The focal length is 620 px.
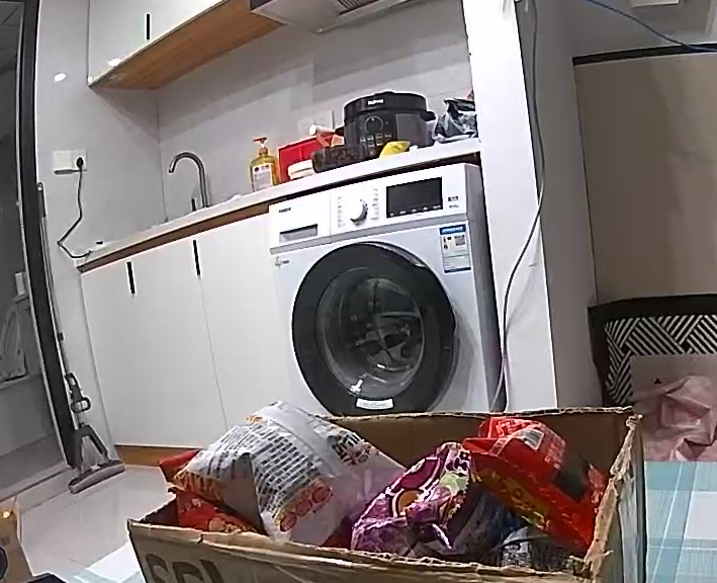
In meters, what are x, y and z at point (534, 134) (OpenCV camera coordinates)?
(0.389, -0.380, 1.389)

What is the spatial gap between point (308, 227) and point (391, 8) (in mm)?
1017

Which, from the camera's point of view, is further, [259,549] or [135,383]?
[135,383]

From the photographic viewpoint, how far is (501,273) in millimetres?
1439

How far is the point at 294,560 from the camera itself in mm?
183

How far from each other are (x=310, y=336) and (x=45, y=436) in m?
2.224

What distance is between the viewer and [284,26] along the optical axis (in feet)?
7.848

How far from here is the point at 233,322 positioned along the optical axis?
6.517 feet

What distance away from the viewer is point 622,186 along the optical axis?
175.4 cm

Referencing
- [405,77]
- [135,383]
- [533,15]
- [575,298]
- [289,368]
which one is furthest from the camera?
[135,383]

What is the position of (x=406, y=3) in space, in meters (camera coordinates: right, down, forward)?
(0.113, -1.060, 2.101)

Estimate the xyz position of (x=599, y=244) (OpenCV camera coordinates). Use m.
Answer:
(0.726, -0.164, 1.814)

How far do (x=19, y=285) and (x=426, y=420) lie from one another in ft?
11.029

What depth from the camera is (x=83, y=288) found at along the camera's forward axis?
8.047 ft

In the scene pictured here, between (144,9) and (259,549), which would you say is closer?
(259,549)

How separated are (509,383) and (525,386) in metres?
0.041

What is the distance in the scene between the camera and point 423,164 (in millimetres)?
1533

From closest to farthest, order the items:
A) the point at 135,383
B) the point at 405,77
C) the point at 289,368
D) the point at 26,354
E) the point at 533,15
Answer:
1. the point at 533,15
2. the point at 289,368
3. the point at 405,77
4. the point at 135,383
5. the point at 26,354

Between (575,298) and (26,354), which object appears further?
(26,354)

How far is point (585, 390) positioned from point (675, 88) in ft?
3.153

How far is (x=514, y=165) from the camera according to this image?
4.577 feet

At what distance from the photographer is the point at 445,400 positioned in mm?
1501

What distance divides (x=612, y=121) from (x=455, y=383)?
0.959 meters
